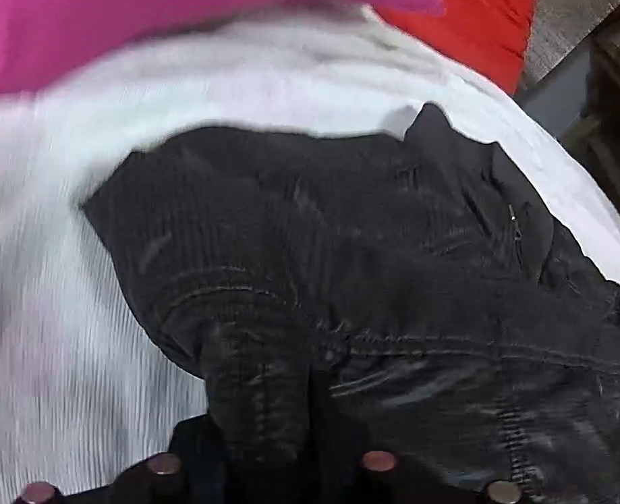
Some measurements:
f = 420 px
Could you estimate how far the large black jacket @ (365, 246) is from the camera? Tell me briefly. Somewhere near 17.4 cm.
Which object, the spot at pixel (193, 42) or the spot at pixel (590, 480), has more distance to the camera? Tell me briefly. The spot at pixel (193, 42) lies farther out.
